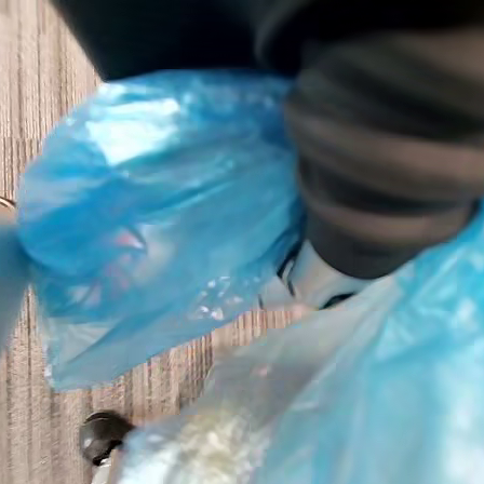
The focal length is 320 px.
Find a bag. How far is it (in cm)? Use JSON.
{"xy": [161, 213], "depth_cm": 7.2}
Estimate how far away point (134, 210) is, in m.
0.072
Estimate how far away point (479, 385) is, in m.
0.100
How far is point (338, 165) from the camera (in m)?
0.061
